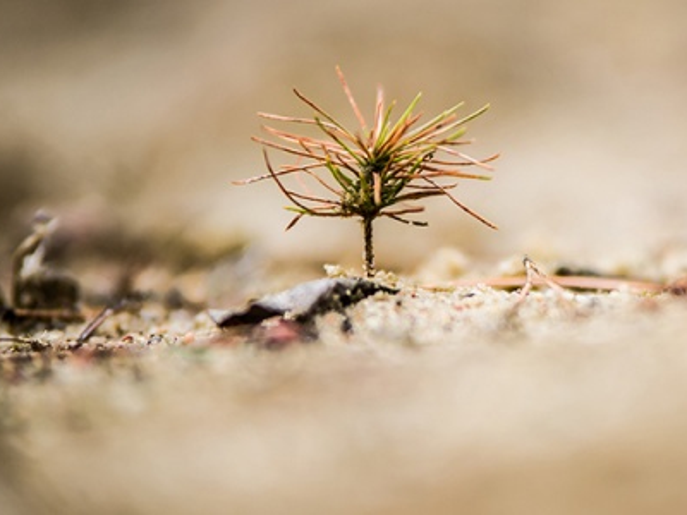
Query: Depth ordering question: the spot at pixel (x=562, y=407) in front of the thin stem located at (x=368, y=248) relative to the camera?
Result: Yes.
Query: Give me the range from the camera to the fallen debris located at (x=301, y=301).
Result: I'd estimate 0.214 meters.
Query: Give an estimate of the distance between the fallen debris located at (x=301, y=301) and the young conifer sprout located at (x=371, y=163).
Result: Estimated: 0.035 meters.
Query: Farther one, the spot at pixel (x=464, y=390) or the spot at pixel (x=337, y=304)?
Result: It would be the spot at pixel (x=337, y=304).
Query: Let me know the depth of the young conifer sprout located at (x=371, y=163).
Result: I'd estimate 0.233 meters.
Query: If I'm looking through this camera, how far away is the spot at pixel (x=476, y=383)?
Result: Roughly 0.173 meters from the viewpoint.
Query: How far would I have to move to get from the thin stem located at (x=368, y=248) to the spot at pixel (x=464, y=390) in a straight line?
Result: Around 0.069 meters, point to point.
